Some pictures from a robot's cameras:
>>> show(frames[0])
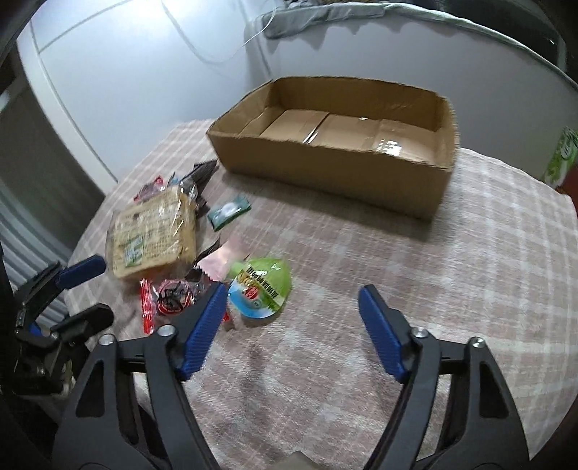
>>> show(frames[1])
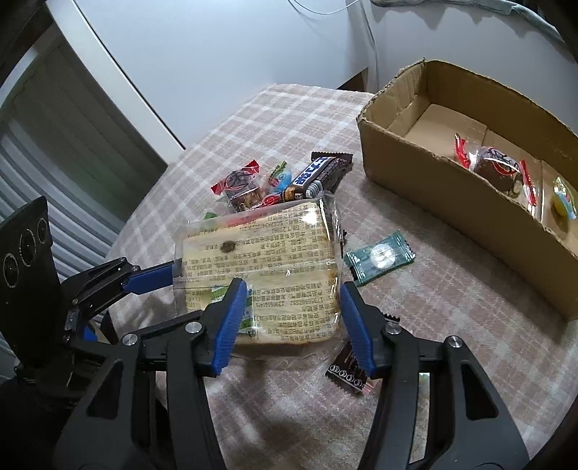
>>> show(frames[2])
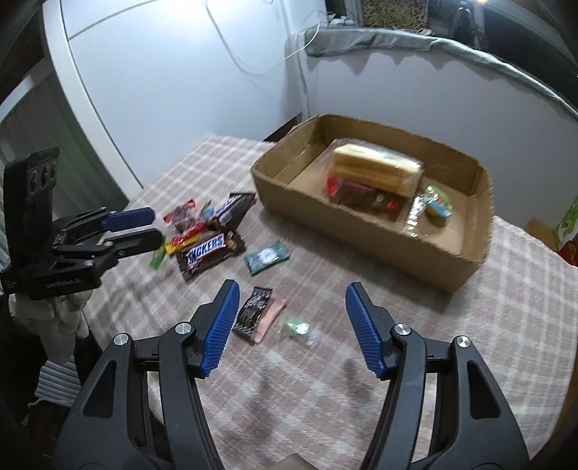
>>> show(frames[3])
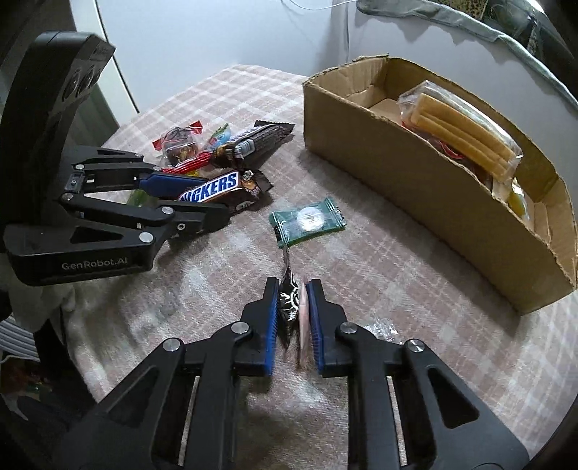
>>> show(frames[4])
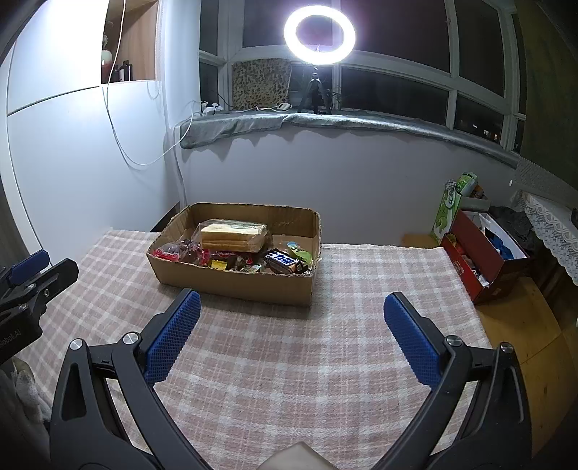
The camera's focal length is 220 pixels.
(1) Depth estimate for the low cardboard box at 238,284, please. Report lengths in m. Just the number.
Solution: 0.274
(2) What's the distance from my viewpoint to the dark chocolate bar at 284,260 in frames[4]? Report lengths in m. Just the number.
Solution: 0.319
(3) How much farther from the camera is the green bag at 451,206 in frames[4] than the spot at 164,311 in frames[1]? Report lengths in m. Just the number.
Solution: 0.508
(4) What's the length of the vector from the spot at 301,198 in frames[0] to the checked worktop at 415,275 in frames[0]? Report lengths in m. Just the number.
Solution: 0.129
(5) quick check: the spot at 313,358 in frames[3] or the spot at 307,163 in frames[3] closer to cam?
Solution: spot at 313,358 in frames[3]
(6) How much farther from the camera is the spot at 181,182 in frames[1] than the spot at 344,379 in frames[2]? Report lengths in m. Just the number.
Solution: 0.133
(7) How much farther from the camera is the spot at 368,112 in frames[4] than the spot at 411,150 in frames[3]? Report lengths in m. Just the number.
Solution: 1.121
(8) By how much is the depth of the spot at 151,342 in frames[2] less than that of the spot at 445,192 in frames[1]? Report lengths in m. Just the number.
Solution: 0.050
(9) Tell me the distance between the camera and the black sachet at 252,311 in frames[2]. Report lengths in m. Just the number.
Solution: 0.189
